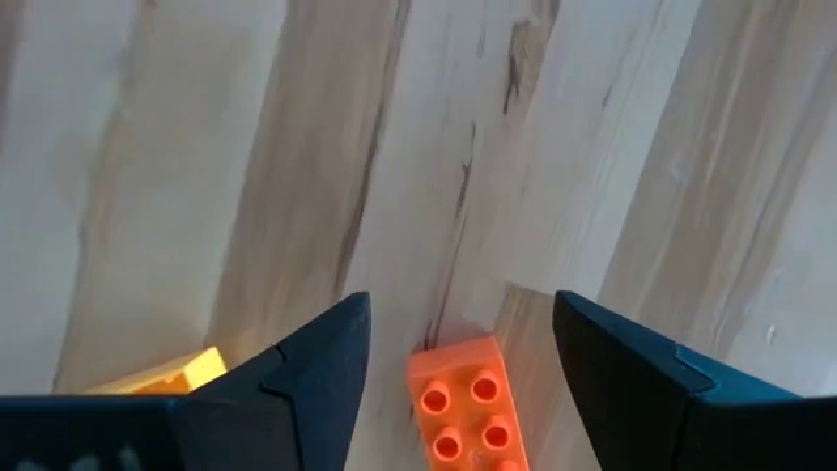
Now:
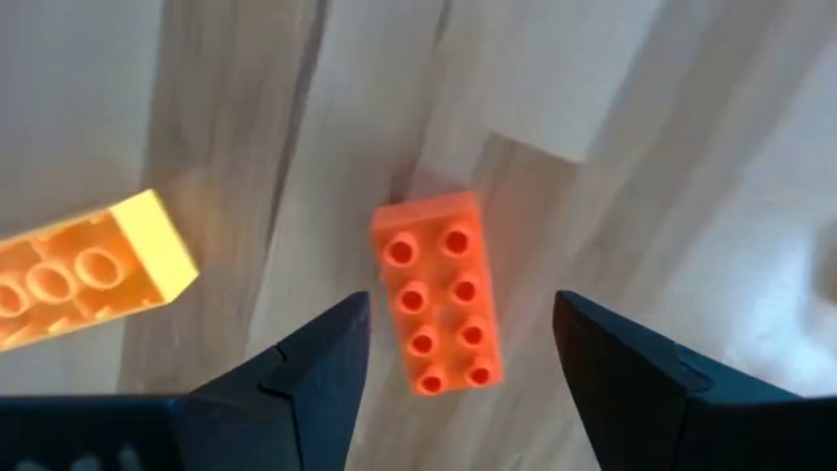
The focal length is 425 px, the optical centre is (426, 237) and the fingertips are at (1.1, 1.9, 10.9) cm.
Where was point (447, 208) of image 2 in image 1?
[475, 354]
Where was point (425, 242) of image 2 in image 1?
[457, 390]
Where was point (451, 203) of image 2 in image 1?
[478, 348]
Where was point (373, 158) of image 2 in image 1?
[407, 310]
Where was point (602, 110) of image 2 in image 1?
[604, 259]
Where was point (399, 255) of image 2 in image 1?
[434, 403]
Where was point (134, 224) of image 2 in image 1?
[197, 377]
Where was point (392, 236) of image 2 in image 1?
[427, 383]
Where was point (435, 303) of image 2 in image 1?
[469, 449]
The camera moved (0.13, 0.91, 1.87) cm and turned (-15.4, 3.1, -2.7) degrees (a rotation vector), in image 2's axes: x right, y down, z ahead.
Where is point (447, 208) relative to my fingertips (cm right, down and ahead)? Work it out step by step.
Same point in image 1: (475, 354)
Lens distortion: small
With the camera's turn undone = (475, 354) rotated by (15.4, -3.1, 2.7) degrees = (448, 238)
Parallax in y = 238 − 208 = 30 px
Pixels from centre = 238 − 237 = 1 px
Depth = (focal length × move down − pixels from centre × move ahead) ÷ parallax = (425 × 0.91 − 1 × 1.87) ÷ 30 = (386.75 − 1.87) ÷ 30 = 384.88 ÷ 30 = 12.8 cm
Right of the camera = (x − centre x) × depth ÷ focal length = (447 − 426) × 12.8 ÷ 425 = 0.6 cm
Down from the camera = (y − centre y) × depth ÷ focal length = (208 − 237) × 12.8 ÷ 425 = -0.9 cm
Offset = (right, down, depth) − fingertips = (0.6, -0.9, 12.8) − (1.1, 1.9, 10.9) = (-0.5, -2.8, 1.9) cm
Would the fingertips close on that exact spot? no
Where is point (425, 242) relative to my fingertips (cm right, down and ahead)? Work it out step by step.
Same point in image 1: (457, 390)
Lens distortion: small
With the camera's turn undone = (457, 390) rotated by (15.4, -3.1, 2.7) degrees = (429, 270)
Parallax in y = 270 − 242 = 28 px
Pixels from centre = 270 − 237 = 33 px
Depth = (focal length × move down − pixels from centre × move ahead) ÷ parallax = (425 × 0.91 − 33 × 1.87) ÷ 28 = (386.75 − 61.71) ÷ 28 = 325.04 ÷ 28 = 11.6 cm
Right of the camera = (x − centre x) × depth ÷ focal length = (425 − 426) × 11.6 ÷ 425 = 0.0 cm
Down from the camera = (y − centre y) × depth ÷ focal length = (242 − 237) × 11.6 ÷ 425 = 0.1 cm
Offset = (right, down, depth) − fingertips = (0.0, 0.1, 11.6) − (1.1, 1.9, 10.9) = (-1.1, -1.8, 0.7) cm
Would the fingertips close on that exact spot? maybe
